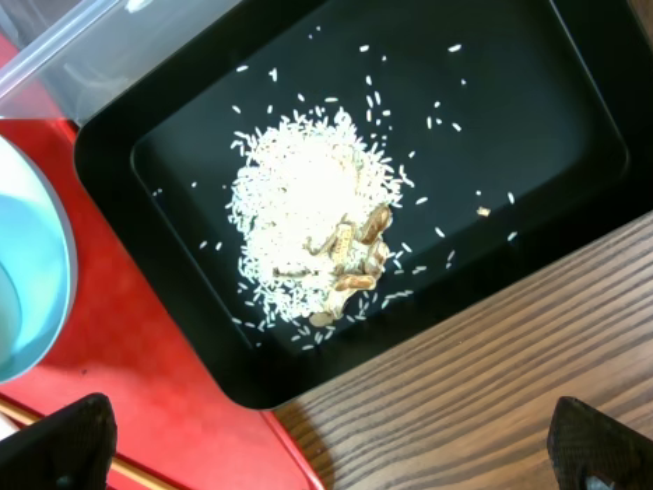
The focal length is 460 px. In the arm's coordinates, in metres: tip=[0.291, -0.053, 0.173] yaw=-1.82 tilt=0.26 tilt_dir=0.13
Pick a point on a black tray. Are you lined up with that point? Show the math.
Black tray: pixel (576, 139)
Going straight down, the gripper lands at: (362, 254)
Gap right in the image ≈ 0.114 m
Gap up in the image ≈ 0.066 m
Image right, in the arm's axes = (cos(yaw), sin(yaw)) = (cos(-1.82), sin(-1.82)) = (-0.247, -0.969)
Image up, in the arm's axes = (-sin(yaw), cos(yaw)) = (0.969, -0.247)
Move = gap right × image right + gap up × image up = 0.114 × (-0.247, -0.969) + 0.066 × (0.969, -0.247) = (0.036, -0.127) m
Goal = tip + move = (0.291, -0.053) + (0.036, -0.127) = (0.327, -0.180) m
Length of the move = √(0.036² + (-0.127)²) = 0.132 m
Lined up (within 0.02 m)? 0.132 ≥ 0.02, so no
